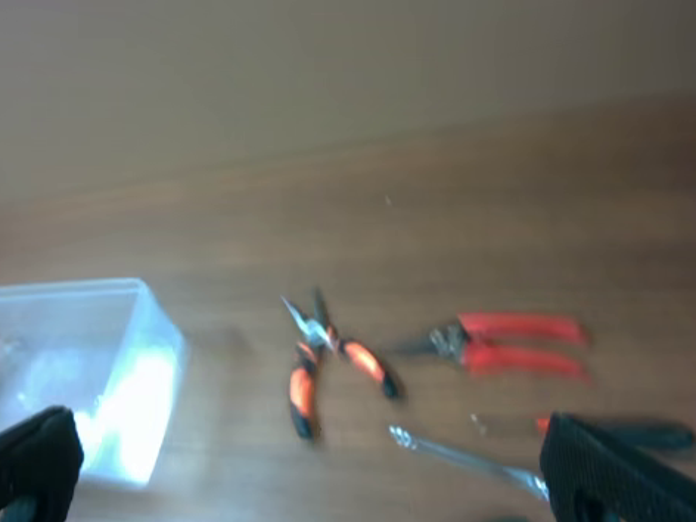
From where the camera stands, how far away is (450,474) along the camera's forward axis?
1.270 ft

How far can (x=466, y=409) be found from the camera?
415mm

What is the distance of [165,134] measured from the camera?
2.114ft

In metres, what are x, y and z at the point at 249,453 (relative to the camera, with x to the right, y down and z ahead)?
(-0.091, 0.177, 0.435)

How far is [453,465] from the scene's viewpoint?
1.283 ft

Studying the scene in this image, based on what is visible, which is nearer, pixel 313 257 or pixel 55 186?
pixel 313 257

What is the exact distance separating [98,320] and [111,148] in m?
0.286

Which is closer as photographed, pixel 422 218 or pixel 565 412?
pixel 565 412

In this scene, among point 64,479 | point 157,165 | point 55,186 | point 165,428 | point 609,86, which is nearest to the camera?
point 64,479

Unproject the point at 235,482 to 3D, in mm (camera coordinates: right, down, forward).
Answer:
(-101, 199, 421)

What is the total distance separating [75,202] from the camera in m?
0.753

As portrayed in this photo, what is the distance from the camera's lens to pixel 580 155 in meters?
0.553

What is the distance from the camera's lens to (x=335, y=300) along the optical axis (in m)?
0.515

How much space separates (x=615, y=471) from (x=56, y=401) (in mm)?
596

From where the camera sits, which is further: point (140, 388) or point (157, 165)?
point (157, 165)

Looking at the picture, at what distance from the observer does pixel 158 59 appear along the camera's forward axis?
1.804ft

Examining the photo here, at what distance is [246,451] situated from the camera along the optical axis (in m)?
0.436

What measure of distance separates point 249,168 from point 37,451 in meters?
0.635

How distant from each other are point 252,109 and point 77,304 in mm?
316

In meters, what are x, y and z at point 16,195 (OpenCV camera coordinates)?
(-0.558, -0.111, 0.758)

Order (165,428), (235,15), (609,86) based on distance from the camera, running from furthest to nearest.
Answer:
(609,86), (235,15), (165,428)

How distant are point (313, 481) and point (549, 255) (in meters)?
0.308

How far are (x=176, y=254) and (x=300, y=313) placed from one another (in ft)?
0.710
